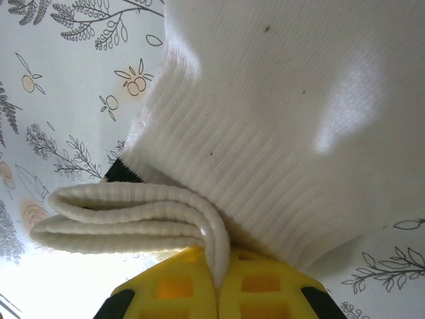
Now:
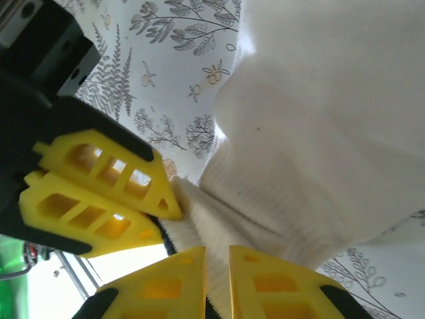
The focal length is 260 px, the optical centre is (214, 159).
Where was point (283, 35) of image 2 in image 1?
[238, 29]
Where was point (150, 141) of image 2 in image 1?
[58, 170]
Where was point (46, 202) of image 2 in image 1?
out of view
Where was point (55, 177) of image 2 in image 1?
out of view
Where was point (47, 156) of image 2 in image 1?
out of view
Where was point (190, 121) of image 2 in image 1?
[111, 147]
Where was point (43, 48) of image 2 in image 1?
out of view
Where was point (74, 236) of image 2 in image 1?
out of view
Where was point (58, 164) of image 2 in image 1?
out of view
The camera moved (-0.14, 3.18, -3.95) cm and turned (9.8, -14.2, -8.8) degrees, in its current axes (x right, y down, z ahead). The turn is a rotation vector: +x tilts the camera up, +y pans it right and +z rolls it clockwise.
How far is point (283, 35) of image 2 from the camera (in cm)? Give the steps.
In image 1: (238, 29)
Lens distortion: small
With the camera's turn undone = (238, 29) rotated by (-9.8, 14.2, 8.8) degrees = (319, 84)
Shift in y = 84 - 35 = 49 px
Pixels from centre = 84 - 159 = -75 px
Depth = (focal length * move down - pixels from centre * move ahead) / shift = (260 * 3.18 - (-75) * (-3.95)) / 49 = (826.8 - 296.25) / 49 = 530.55 / 49 = 10.8 cm
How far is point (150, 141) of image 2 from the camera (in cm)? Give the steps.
In image 1: (58, 170)
Lens distortion: small
With the camera's turn undone = (58, 170) rotated by (-9.8, 14.2, 8.8) degrees = (131, 194)
Shift in y = 194 - 141 = 53 px
Pixels from centre = 194 - 159 = 35 px
Depth = (focal length * move down - pixels from centre * move ahead) / shift = (260 * 3.18 - 35 * (-3.95)) / 53 = (826.8 - (-138.25)) / 53 = 965.05 / 53 = 18.2 cm
